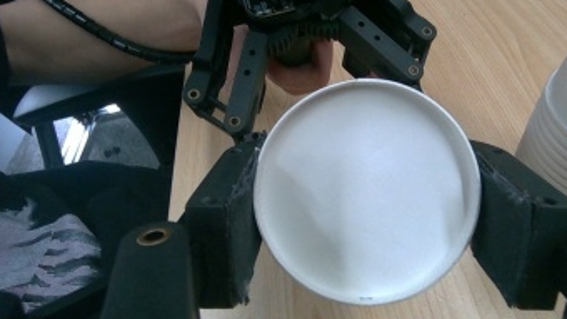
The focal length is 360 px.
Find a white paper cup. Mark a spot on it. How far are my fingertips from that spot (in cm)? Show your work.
Where the fingertips would meet: at (358, 166), depth ~ 11.2 cm
White paper cup: at (367, 182), depth ~ 8.8 cm
Ahead = object depth - fingertip depth = 8.8 - 11.2 = -2.4 cm
Right of the fingertips ~ 0.0 cm
Down from the fingertips ~ 0.3 cm
Straight-line distance = sqrt(ahead**2 + right**2 + down**2) = sqrt((-2.4)**2 + 0.0**2 + 0.3**2) = 2.4 cm
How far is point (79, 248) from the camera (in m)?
0.293
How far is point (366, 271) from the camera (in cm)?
8.5
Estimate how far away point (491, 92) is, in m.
0.310
